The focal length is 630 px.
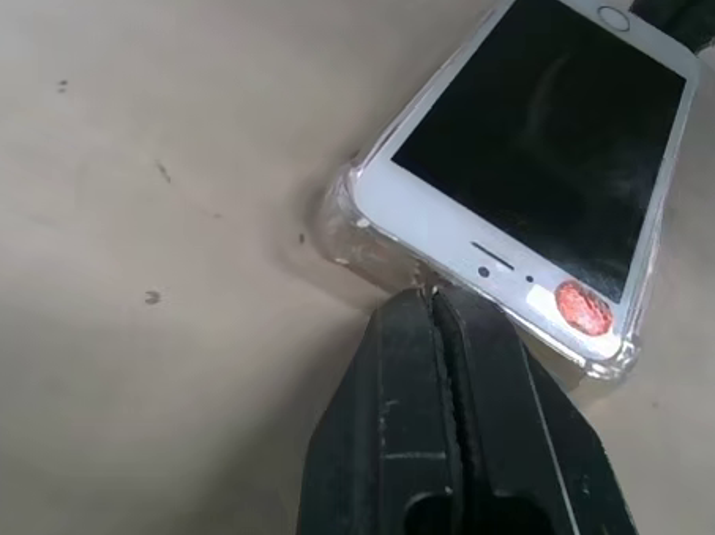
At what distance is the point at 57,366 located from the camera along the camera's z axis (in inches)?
3.32

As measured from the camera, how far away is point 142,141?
108mm

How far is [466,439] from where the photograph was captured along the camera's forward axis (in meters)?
0.062

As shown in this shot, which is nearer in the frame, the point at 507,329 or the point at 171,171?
the point at 507,329

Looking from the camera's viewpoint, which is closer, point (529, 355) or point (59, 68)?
point (529, 355)

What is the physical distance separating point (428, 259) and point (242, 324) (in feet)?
0.102

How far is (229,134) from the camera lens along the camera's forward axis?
0.116 m

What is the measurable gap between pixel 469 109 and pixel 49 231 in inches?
3.08

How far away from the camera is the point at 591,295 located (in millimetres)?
111

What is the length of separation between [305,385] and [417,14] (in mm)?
104

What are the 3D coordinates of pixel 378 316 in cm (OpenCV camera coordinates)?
(0.3, 0.7, 8.5)

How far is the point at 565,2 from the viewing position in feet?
0.525

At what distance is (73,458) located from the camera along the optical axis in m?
0.079

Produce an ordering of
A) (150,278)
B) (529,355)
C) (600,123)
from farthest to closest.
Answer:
(600,123) > (150,278) > (529,355)

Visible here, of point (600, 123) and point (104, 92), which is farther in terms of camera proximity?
point (600, 123)

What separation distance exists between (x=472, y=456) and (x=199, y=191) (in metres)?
0.067

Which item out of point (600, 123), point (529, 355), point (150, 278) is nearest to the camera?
point (529, 355)

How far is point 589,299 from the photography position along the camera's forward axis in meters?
0.111

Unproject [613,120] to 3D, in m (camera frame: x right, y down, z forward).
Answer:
(0.057, -0.033, 0.139)

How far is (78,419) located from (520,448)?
0.057m

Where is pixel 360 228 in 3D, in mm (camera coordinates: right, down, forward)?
(1, -6, 100)

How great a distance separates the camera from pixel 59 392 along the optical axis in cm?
8.3

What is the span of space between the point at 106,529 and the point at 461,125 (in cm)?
9.0
